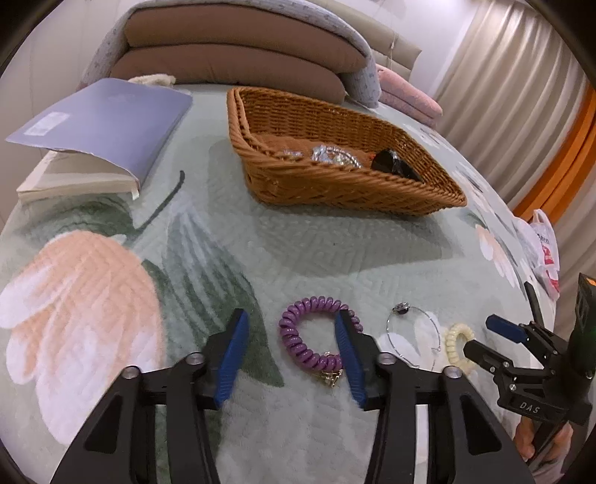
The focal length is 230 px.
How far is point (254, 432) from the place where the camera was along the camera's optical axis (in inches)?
3.75

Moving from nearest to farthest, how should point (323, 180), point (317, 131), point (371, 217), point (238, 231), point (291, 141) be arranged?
point (323, 180) → point (238, 231) → point (371, 217) → point (291, 141) → point (317, 131)

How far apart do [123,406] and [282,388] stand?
8.9cm

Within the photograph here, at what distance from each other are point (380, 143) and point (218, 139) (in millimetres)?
255

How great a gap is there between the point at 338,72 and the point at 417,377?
0.741m

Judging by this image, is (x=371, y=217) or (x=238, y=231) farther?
(x=371, y=217)

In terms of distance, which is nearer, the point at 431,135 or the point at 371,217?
the point at 371,217

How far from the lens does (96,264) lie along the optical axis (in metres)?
0.117

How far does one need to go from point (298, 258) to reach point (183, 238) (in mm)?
87

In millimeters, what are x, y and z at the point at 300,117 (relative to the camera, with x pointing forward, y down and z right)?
(270, -184, 9)

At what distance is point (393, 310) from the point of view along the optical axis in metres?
0.171

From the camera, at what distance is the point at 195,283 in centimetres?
13.6

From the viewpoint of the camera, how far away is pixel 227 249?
15.9cm

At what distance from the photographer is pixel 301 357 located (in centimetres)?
12.2

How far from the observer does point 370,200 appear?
213 mm

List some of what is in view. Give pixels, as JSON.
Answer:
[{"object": "blue cover", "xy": [101, 123]}, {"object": "wicker basket", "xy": [335, 186]}, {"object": "purple coil band", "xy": [309, 335]}]

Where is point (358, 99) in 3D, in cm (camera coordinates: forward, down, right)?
(63.1, -53.0, 22.1)

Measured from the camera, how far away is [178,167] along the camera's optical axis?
7.74 inches
